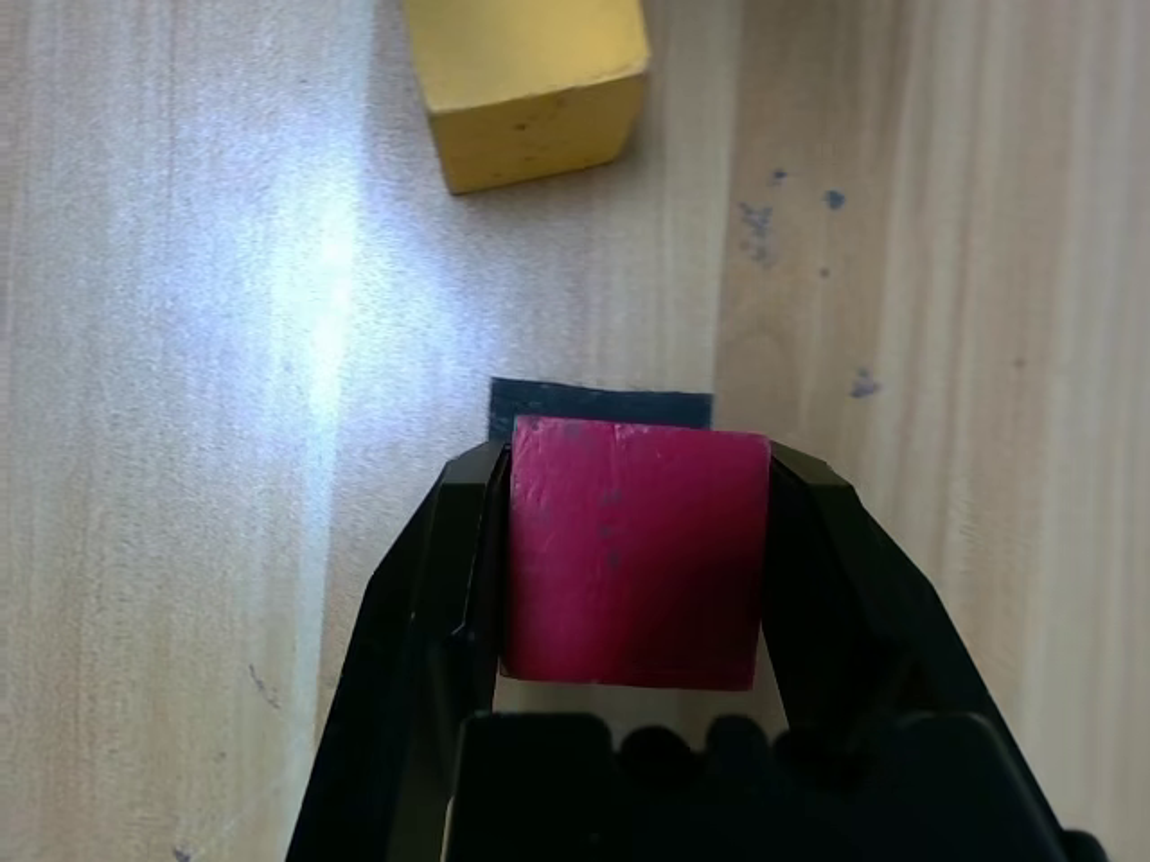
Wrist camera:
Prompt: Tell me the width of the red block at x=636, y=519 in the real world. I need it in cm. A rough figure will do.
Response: 4 cm

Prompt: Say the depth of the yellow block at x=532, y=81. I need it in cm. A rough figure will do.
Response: 12 cm

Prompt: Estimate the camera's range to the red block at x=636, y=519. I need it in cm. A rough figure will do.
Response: 11 cm

